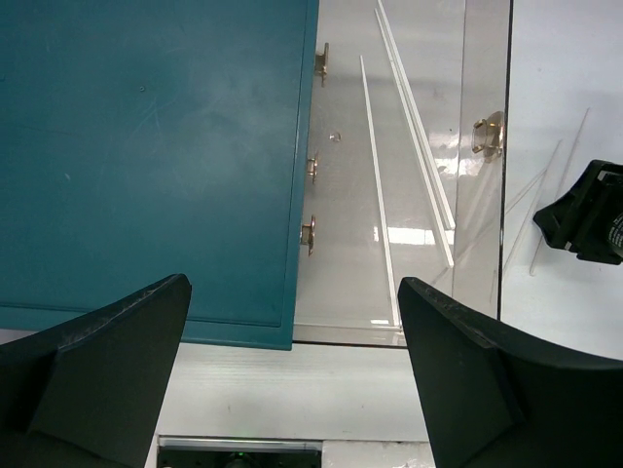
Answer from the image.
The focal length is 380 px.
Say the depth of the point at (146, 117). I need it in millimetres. 252 mm
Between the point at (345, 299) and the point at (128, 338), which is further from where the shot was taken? The point at (345, 299)
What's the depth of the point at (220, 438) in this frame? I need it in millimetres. 470 mm
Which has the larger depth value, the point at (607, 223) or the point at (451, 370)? The point at (607, 223)
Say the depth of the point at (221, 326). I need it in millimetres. 246 mm
